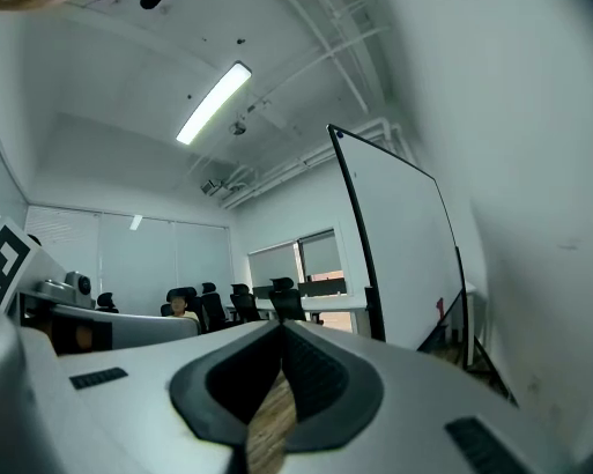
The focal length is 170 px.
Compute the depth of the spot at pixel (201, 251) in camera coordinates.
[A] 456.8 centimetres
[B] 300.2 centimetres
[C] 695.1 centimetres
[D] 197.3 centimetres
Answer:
B
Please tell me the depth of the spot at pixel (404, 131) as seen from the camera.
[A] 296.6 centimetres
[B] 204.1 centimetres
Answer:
B
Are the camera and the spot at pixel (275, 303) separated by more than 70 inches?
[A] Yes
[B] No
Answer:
A
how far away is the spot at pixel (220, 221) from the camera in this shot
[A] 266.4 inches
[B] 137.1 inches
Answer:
B
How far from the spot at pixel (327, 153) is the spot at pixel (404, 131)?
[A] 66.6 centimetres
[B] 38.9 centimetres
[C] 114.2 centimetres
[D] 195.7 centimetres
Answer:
C
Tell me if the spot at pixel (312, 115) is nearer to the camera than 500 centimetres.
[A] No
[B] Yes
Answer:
B
